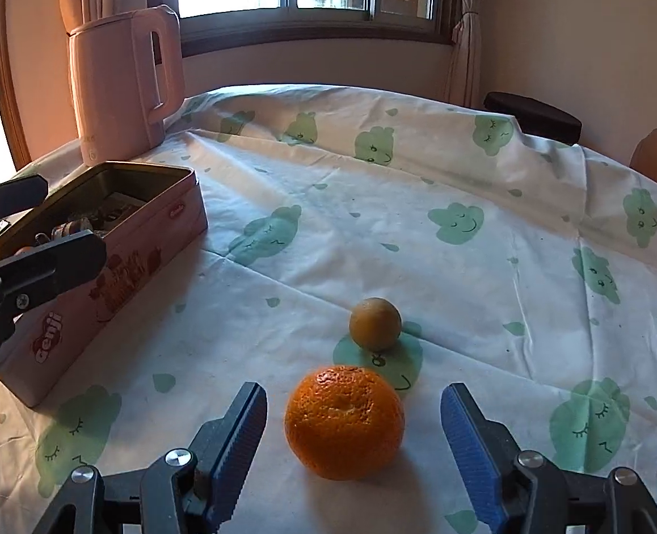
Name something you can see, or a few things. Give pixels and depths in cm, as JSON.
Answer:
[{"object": "pink metal tin", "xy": [110, 270], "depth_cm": 18.3}, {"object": "round orange mandarin", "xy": [345, 421], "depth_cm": 10.9}, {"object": "cloud-printed white tablecloth", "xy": [462, 282], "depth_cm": 20.8}]

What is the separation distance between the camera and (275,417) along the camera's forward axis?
14.3cm

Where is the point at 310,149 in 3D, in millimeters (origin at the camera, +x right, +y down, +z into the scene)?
(-20, -124, 354)

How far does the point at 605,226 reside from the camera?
0.807 ft

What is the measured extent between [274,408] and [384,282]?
101 millimetres

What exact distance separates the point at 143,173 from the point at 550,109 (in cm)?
212.9

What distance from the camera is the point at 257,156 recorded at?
0.356 meters

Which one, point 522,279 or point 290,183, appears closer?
point 522,279

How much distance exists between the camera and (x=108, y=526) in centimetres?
5.2

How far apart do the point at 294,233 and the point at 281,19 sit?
1.382 m

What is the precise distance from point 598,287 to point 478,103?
2.272m

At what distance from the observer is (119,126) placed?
384 millimetres

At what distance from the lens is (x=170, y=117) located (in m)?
0.452

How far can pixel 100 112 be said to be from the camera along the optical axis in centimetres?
36.1

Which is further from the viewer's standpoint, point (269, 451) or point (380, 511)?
point (269, 451)

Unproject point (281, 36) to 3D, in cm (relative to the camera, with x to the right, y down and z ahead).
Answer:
(-20.2, -93.2, 117.5)

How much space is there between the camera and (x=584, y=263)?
0.224 m
